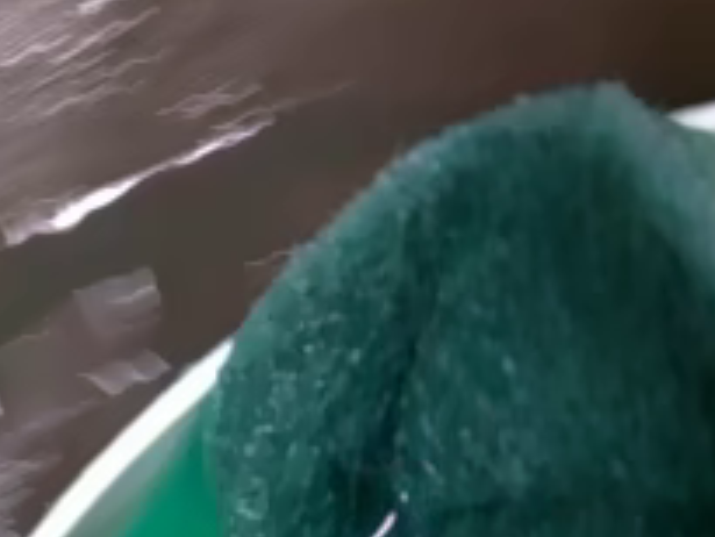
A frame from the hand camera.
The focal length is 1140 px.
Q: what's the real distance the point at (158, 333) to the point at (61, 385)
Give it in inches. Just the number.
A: 0.4
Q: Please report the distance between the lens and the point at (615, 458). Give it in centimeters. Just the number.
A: 7.0
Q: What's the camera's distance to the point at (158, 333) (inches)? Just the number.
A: 3.9
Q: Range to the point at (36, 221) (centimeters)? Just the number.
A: 9.7
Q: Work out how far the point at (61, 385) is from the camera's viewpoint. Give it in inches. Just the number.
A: 4.0
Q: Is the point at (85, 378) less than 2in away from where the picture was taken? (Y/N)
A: N
